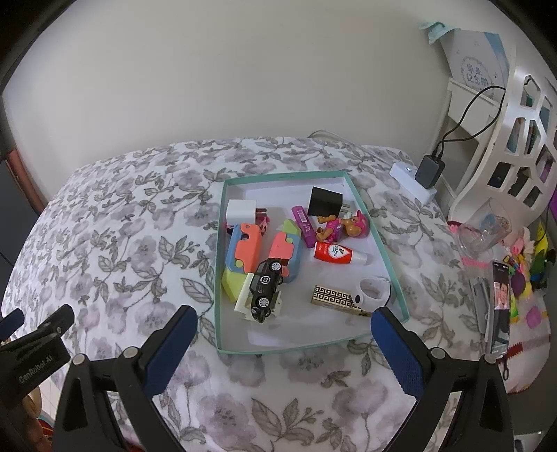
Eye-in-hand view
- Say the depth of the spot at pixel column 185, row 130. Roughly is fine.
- That's 0.53 m.
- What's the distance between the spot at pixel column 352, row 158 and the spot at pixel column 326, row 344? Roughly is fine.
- roughly 0.43 m
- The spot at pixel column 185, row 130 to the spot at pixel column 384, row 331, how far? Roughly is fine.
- Approximately 0.68 m.
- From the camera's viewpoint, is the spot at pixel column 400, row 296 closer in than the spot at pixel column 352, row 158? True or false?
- True.
